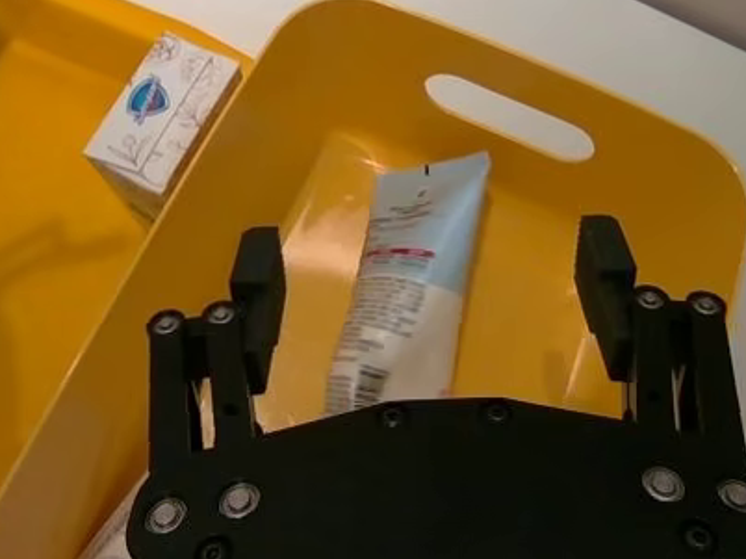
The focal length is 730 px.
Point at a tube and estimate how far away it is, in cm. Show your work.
Pixel: (409, 288)
Opposite edges: (356, 274), (464, 295)
Size in the image = √((464 - 356)² + (295 - 274)²) = 110 px
True size ≈ 5.2 cm
Distance from the camera = focal length · true size / size in the image = 730 · 5.2 / 110 = 34.5 cm
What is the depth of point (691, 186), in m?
0.286
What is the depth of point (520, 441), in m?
0.115
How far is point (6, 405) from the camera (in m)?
0.336
